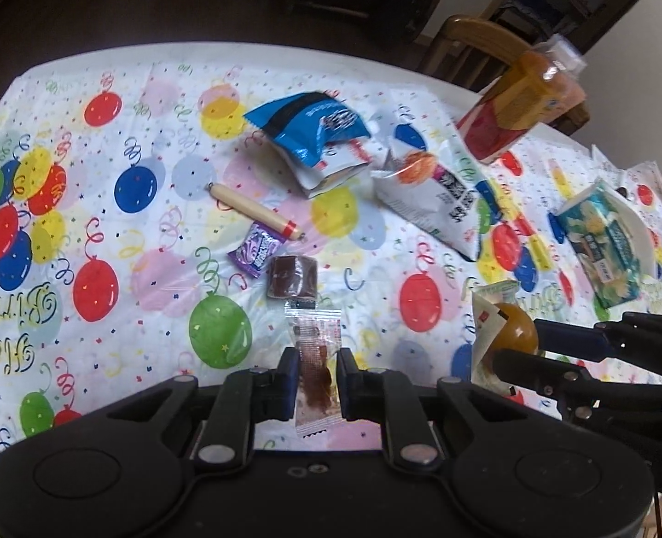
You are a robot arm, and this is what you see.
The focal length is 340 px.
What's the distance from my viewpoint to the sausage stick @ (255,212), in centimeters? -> 26.1
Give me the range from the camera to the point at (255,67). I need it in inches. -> 12.7
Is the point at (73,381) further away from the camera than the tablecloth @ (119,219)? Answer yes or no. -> No
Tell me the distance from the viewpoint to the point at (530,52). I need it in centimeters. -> 25.4
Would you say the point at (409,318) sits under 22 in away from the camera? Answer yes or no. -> Yes
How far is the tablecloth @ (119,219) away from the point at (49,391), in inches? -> 5.7
